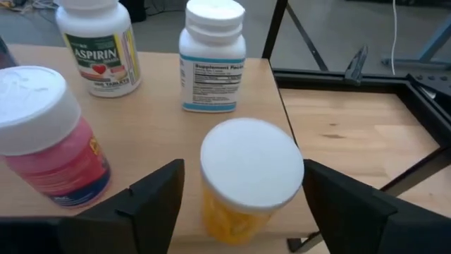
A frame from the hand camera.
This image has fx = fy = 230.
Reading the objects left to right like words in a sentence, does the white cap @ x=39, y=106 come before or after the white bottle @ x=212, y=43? before
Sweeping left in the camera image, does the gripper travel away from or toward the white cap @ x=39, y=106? toward
